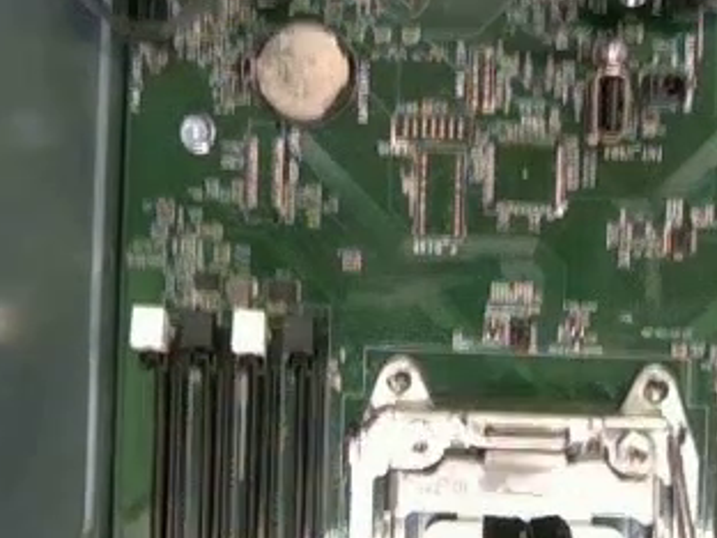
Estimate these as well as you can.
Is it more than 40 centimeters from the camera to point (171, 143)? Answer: no
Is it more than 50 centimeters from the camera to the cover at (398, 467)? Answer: no
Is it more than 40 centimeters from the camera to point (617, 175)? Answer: no
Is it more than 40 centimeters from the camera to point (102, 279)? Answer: no
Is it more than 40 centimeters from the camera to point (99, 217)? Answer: no
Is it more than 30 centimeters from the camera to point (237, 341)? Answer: no
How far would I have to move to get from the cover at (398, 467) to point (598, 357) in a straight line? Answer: roughly 4.9 centimeters
